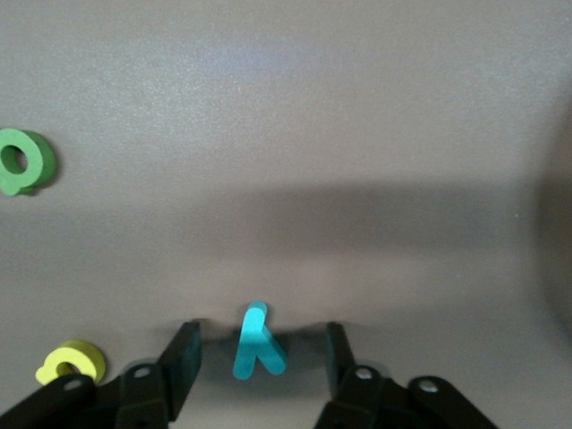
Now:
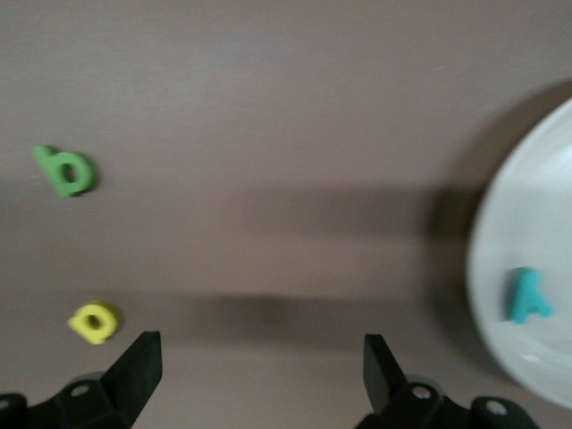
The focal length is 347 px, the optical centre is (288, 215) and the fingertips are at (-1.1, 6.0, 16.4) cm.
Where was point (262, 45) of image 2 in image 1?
out of view
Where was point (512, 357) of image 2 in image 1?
out of view
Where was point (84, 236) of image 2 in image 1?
[45, 251]
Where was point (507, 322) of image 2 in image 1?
out of view
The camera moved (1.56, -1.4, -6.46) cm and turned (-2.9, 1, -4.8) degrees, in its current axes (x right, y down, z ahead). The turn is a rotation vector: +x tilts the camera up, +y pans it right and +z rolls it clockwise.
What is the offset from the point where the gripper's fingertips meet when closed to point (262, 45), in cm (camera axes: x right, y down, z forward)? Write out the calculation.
Match in image 1: out of view, so can't triangulate
Depth ~ 18.9 cm
Right of the camera = (x - centre x) * depth / focal length = (262 - 288) * 18.9 / 347 = -1.4 cm
Down from the camera = (y - centre y) * depth / focal length = (45 - 215) * 18.9 / 347 = -9.3 cm
From the fingertips = (right, down, depth) - fingertips = (-1.4, -9.3, 18.9) - (-1.1, 6.0, 16.4) = (-0.3, -15.3, 2.5) cm
Would the fingertips close on that exact spot? no
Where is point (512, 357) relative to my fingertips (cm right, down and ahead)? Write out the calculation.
Match in image 1: out of view, so can't triangulate
Depth ~ 20.1 cm
Right of the camera ~ 13.2 cm
Down from the camera ~ 8.3 cm
From the fingertips = (right, down, depth) - fingertips = (13.2, 8.3, 20.1) - (-1.1, 6.0, 16.4) = (14.3, 2.3, 3.7) cm
Would the fingertips close on that exact spot? no
